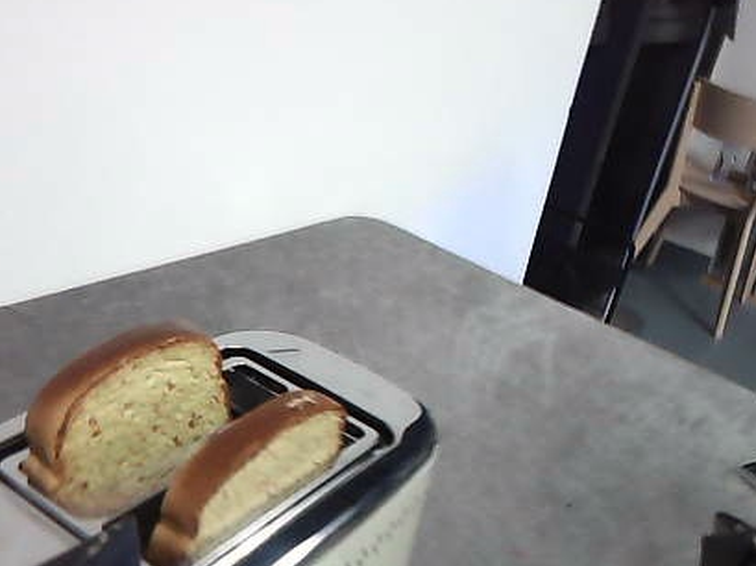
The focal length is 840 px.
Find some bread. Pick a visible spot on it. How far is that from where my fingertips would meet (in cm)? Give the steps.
Where the fingertips would meet: pixel (425, 543), depth ≈ 13.3 cm
Bread: pixel (135, 406), depth ≈ 38.6 cm
Ahead = object depth − fingertip depth = 38.6 − 13.3 = 25.3 cm
Right of the fingertips ≈ -13.3 cm
Down from the fingertips ≈ -1.2 cm
Total distance = √(ahead² + right² + down²) = √(25.3² + (-13.3)² + (-1.2)²) = 28.6 cm
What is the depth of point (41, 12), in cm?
71.3
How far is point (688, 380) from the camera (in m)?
0.970
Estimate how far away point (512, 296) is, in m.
1.078
